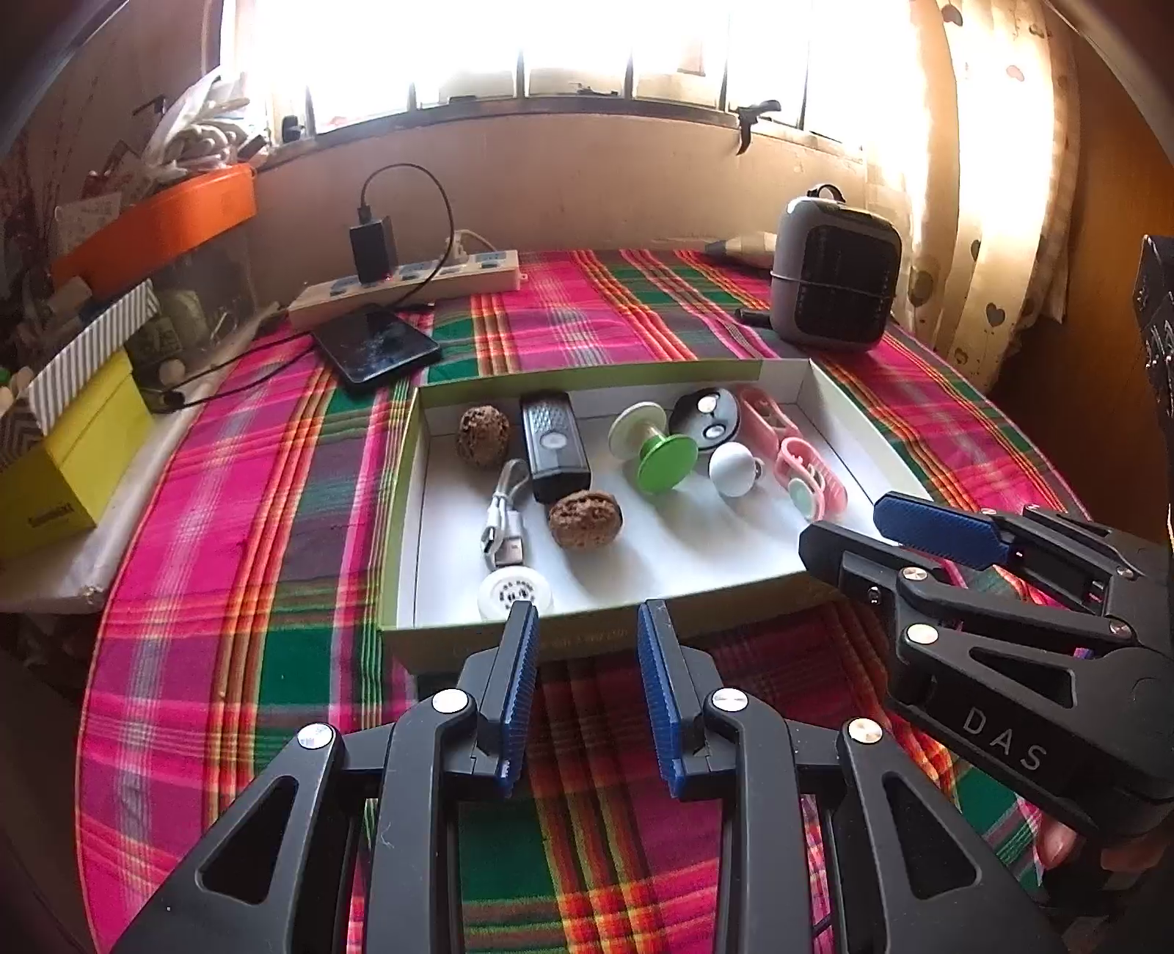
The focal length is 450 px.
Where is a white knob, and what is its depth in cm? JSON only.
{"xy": [735, 468], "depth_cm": 20.6}
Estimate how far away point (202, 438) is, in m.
0.257
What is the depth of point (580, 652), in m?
0.155
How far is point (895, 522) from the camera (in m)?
0.144
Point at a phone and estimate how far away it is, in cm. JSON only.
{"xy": [368, 346], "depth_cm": 31.9}
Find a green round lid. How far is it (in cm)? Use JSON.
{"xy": [670, 459], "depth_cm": 20.4}
